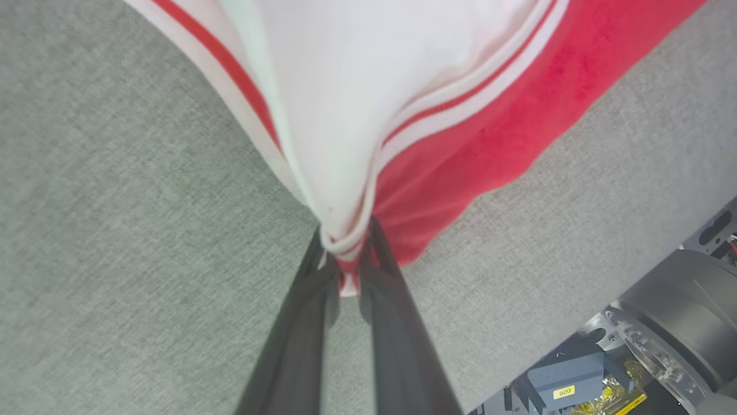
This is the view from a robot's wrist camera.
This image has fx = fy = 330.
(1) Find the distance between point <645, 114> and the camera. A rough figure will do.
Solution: From the lens, point <645, 114> is about 13 cm away.
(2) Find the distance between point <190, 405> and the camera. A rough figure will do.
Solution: From the lens, point <190, 405> is about 14 cm away.
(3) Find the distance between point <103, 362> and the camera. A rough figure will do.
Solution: From the lens, point <103, 362> is about 12 cm away.
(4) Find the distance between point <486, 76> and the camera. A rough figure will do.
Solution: From the lens, point <486, 76> is about 10 cm away.
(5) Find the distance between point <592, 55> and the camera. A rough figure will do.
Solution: From the lens, point <592, 55> is about 11 cm away.
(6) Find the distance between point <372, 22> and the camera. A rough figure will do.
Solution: From the lens, point <372, 22> is about 9 cm away.
